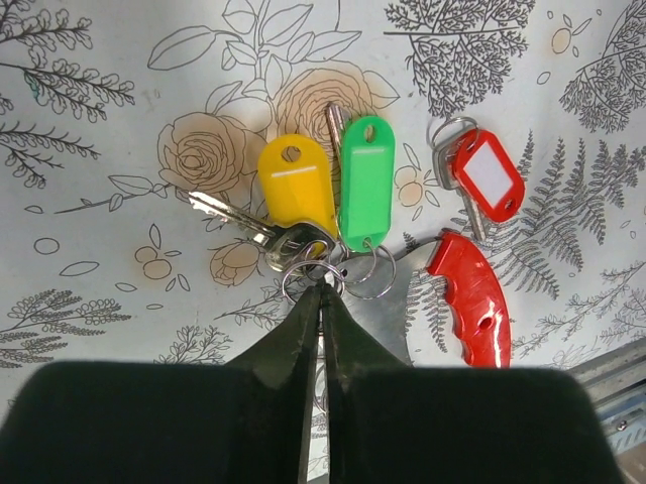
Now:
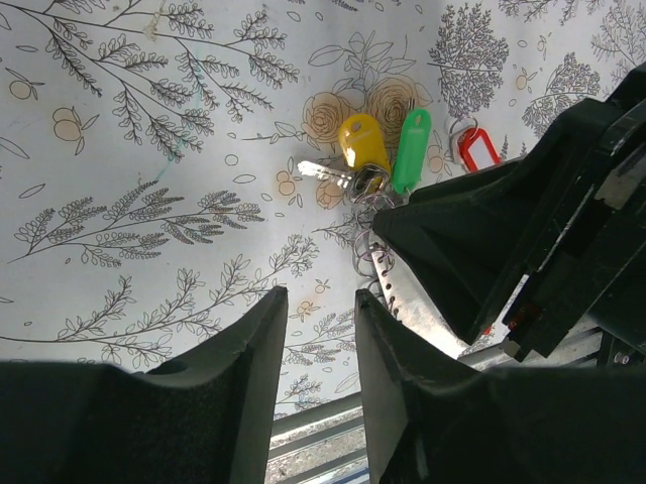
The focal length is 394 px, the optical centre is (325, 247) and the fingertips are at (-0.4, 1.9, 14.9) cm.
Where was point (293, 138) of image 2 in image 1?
[150, 196]
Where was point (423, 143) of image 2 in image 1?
[385, 168]
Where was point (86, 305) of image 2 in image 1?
out of view
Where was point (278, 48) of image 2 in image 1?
[79, 49]
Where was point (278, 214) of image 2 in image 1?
[151, 306]
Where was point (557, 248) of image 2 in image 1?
out of view
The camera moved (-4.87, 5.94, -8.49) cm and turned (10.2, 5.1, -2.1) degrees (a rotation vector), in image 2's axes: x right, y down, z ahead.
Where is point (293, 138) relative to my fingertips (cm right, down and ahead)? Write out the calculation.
In image 1: (150, 196)
Lens distortion: small
With the camera's turn undone = (150, 196) rotated by (-10.2, -5.1, 2.1) degrees = (109, 259)
Disparity in x = 109 - 293 = -184 px
Pixels from centre = 109 - 325 = -216 px
Depth = (focal length * move right - pixels from centre * move ahead) / disparity = (394 * (-4.87) - (-216) * (-8.49)) / (-184) = (-1918.78 - 1833.84) / (-184) = -3752.62 / (-184) = 20.4 cm
Right of the camera = (x - centre x) * depth / focal length = (293 - 325) * 20.4 / 394 = -1.7 cm
Down from the camera = (y - centre y) * depth / focal length = (138 - 247) * 20.4 / 394 = -5.6 cm
Offset = (right, down, depth) - fingertips = (-1.7, -5.6, 20.4) - (-0.4, 1.9, 14.9) = (-1.3, -7.5, 5.5) cm
Between the fingers? no
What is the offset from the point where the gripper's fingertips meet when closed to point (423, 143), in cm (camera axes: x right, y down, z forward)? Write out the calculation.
In image 1: (385, 168)
Lens distortion: small
With the camera's turn undone = (385, 168) rotated by (-10.2, -5.1, 2.1) degrees = (350, 241)
Disparity in y = 241 - 143 = 98 px
Pixels from centre = 241 - 247 = -6 px
Depth = (focal length * move down - pixels from centre * move ahead) / disparity = (394 * 5.94 - (-6) * (-8.49)) / 98 = (2340.36 - 50.94) / 98 = 2289.42 / 98 = 23.4 cm
Right of the camera = (x - centre x) * depth / focal length = (423 - 325) * 23.4 / 394 = 5.8 cm
Down from the camera = (y - centre y) * depth / focal length = (143 - 247) * 23.4 / 394 = -6.2 cm
Offset = (right, down, depth) - fingertips = (5.8, -6.2, 23.4) - (-0.4, 1.9, 14.9) = (6.2, -8.1, 8.5) cm
Between the fingers? no
